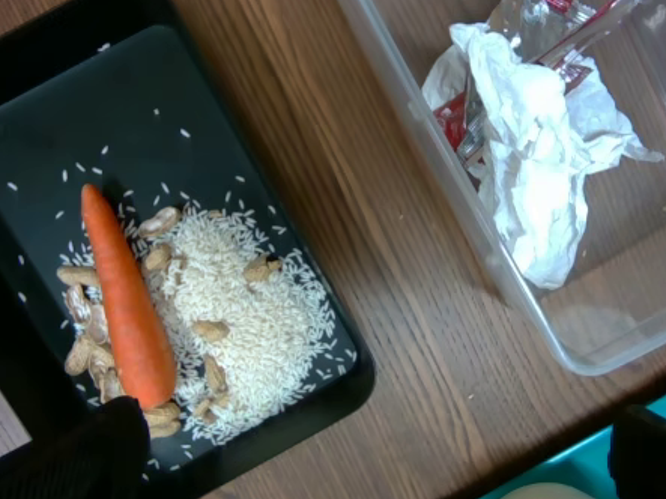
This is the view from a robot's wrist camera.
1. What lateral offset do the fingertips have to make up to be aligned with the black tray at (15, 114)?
left: 220 mm
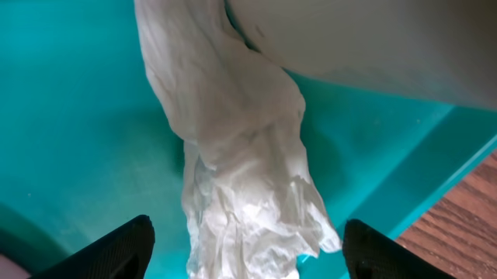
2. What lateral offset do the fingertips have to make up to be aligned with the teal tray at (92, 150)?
left: 67 mm
